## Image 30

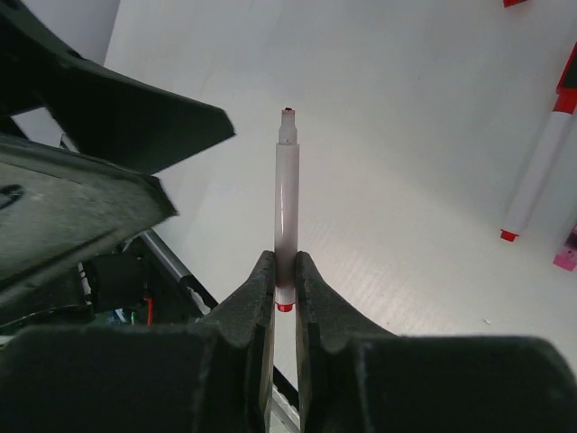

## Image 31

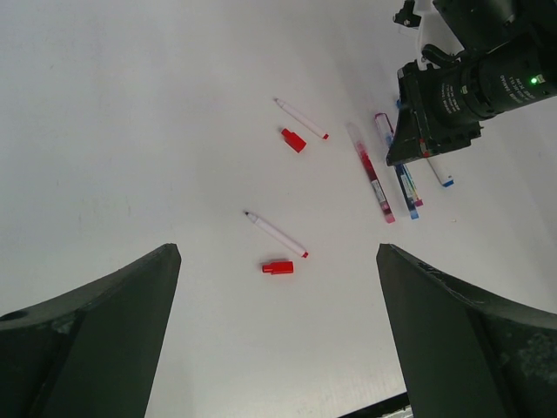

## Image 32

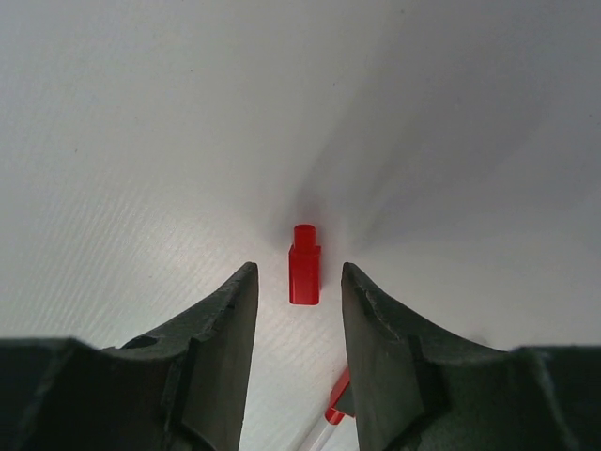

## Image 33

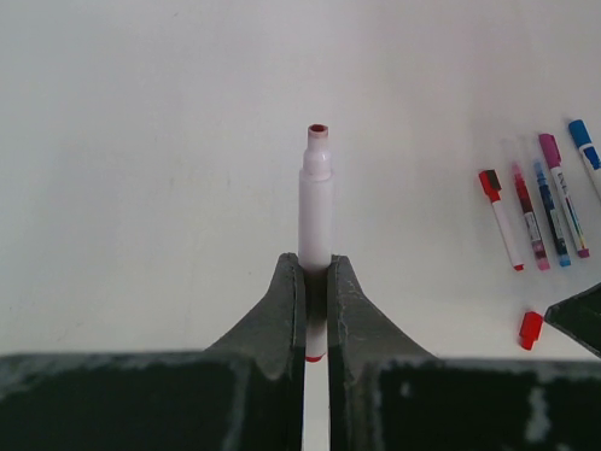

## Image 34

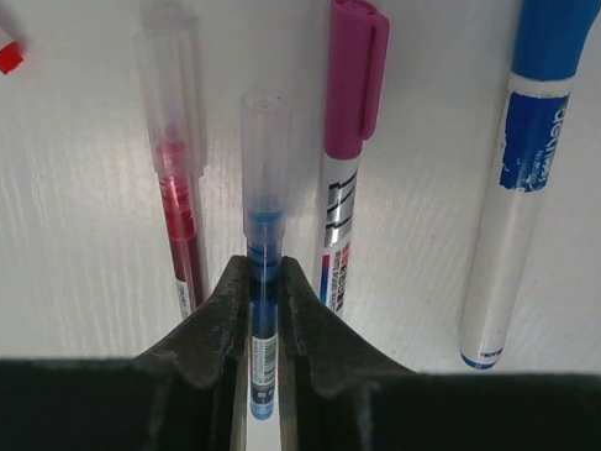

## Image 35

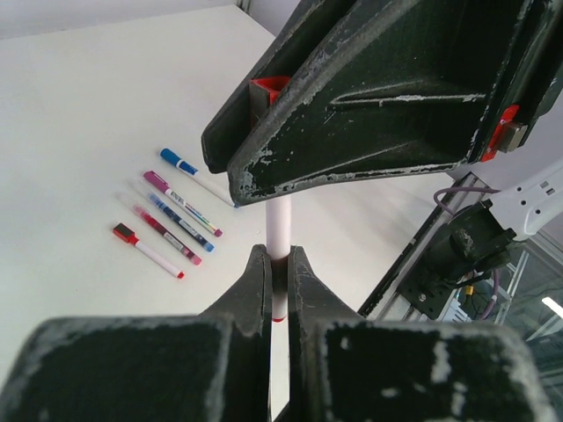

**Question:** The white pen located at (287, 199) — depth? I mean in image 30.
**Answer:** About 13.4 centimetres

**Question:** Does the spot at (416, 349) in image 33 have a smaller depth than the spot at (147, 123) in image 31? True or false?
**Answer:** True

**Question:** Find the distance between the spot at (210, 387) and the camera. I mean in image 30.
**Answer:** About 3.9 centimetres

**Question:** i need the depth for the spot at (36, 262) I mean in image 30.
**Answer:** About 9.5 centimetres

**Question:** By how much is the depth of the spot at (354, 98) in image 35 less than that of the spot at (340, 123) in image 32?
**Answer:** 5.2 centimetres

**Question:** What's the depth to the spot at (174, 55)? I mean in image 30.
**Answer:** About 38.6 centimetres

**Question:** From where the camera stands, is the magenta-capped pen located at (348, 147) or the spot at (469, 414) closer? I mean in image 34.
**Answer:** The spot at (469, 414)

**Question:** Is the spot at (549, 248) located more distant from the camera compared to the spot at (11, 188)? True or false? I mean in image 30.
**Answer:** True

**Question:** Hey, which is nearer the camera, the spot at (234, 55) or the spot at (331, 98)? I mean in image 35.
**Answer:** The spot at (331, 98)

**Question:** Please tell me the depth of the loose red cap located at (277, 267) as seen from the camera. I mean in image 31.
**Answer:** About 37.5 centimetres

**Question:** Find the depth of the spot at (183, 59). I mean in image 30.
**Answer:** About 37.6 centimetres

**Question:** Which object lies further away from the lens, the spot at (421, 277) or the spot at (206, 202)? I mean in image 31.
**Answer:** The spot at (206, 202)

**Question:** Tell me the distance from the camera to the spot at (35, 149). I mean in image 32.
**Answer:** About 15.9 centimetres

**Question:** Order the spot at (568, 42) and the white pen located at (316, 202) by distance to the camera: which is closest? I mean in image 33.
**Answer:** The white pen located at (316, 202)

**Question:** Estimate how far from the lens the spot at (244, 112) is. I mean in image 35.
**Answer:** About 9.9 centimetres

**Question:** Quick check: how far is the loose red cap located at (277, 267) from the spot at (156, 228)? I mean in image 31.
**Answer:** About 13.8 centimetres

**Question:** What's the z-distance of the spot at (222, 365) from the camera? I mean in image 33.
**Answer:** About 3.6 centimetres

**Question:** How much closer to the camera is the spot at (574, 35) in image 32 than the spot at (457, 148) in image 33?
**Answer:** 35.5 centimetres

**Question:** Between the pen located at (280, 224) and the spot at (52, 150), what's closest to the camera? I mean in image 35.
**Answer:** The pen located at (280, 224)

